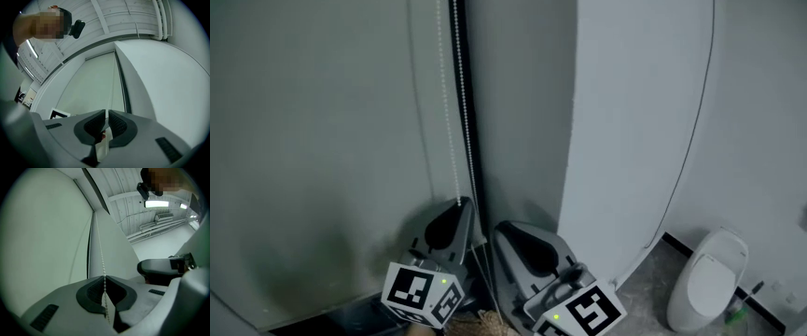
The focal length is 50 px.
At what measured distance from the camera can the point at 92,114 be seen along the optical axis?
0.259ft
